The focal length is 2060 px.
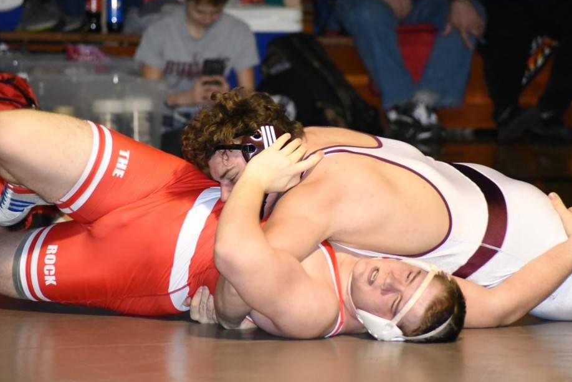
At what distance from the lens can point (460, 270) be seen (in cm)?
524

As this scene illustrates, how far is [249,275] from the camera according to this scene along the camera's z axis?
4464mm

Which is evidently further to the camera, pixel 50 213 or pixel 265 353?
pixel 50 213

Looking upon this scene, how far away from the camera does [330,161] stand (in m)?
4.96

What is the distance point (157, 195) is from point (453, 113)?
9450 millimetres

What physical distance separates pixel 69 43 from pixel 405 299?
9.04 metres

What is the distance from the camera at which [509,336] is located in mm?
5113

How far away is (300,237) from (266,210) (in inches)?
29.1

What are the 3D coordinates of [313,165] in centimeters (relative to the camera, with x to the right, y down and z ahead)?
(6, -6, 485)

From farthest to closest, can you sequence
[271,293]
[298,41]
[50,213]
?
[298,41] → [50,213] → [271,293]

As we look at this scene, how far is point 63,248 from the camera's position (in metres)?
5.40

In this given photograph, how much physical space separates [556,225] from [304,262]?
0.85 m

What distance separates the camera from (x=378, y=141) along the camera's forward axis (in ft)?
17.6

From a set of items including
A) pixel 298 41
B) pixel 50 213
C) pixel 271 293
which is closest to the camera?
pixel 271 293

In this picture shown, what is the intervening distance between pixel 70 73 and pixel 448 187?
667 cm

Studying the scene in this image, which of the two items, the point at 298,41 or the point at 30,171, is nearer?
the point at 30,171

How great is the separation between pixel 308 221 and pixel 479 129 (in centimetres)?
1022

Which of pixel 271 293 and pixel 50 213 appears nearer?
pixel 271 293

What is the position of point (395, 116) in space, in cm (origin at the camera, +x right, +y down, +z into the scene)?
(71, -48, 1333)

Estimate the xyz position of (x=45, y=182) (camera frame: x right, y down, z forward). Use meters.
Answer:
(-0.60, -0.02, 5.15)

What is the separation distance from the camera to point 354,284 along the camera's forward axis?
192 inches

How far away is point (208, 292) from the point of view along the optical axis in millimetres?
5262

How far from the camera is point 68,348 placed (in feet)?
15.7
